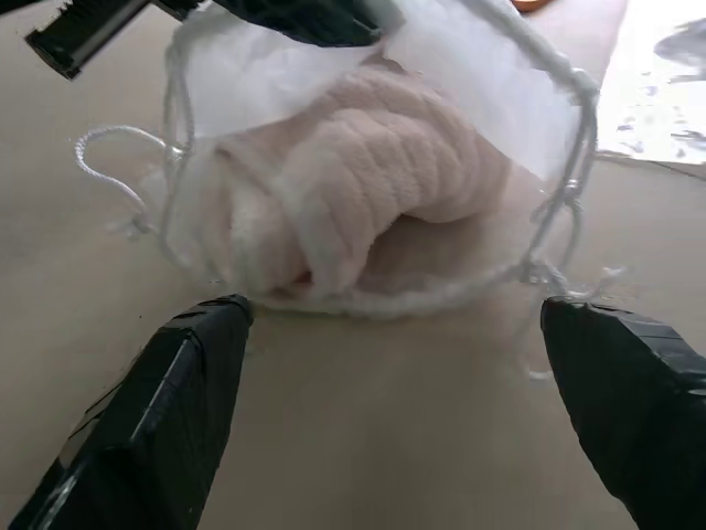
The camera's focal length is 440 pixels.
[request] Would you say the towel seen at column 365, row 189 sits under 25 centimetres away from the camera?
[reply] Yep
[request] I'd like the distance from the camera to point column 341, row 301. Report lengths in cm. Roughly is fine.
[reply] 18
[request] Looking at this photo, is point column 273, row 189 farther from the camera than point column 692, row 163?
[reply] Nope
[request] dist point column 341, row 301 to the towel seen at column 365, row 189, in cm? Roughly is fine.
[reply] 5
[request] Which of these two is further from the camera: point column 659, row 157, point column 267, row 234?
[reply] point column 659, row 157
